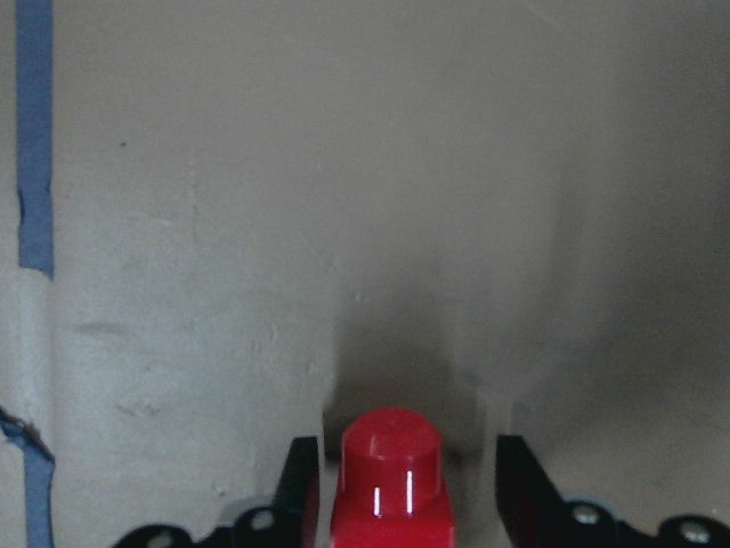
The range from the camera to the spot at pixel (x=697, y=196) is 14.5 centimeters.
The range from the camera to the spot at pixel (x=21, y=272) is 15.4 centimeters.
The range from the camera to the spot at pixel (x=88, y=186) is 14.9 centimeters.
